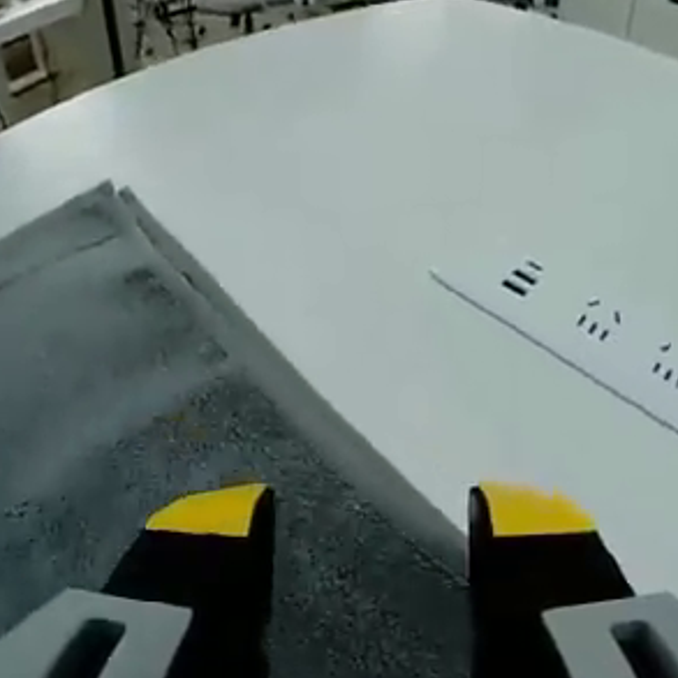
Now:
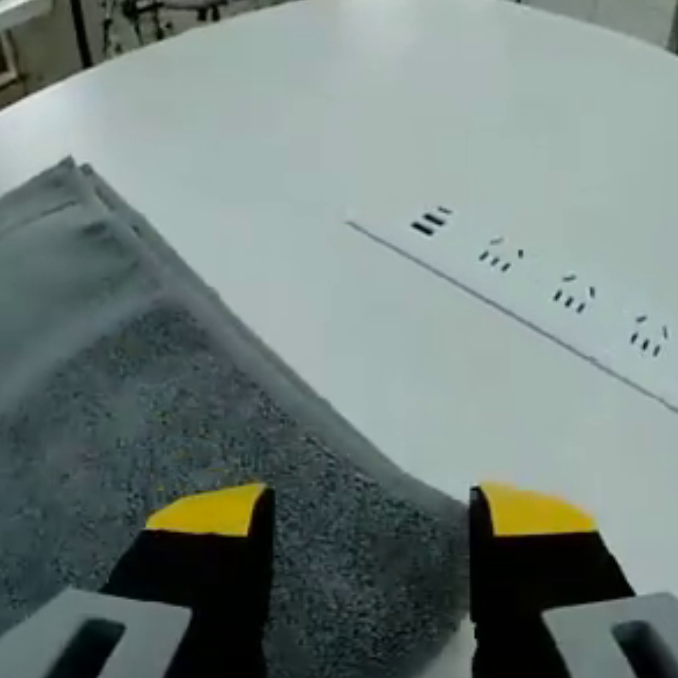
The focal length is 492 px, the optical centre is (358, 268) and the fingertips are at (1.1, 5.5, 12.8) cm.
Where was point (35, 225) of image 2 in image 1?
[71, 261]
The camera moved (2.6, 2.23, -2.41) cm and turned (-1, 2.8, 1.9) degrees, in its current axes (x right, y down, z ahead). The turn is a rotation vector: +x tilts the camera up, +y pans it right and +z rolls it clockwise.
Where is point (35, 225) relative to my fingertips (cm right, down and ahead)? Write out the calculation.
In image 1: (71, 261)
Lens distortion: too large to triangulate
Depth by eye ≈ 26.2 cm
Right of the camera ≈ -20.5 cm
Down from the camera ≈ -2.8 cm
Offset = (right, down, depth) − fingertips = (-20.5, -2.8, 26.2) − (1.1, 5.5, 12.8) = (-21.6, -8.3, 13.4) cm
Between the fingers? no
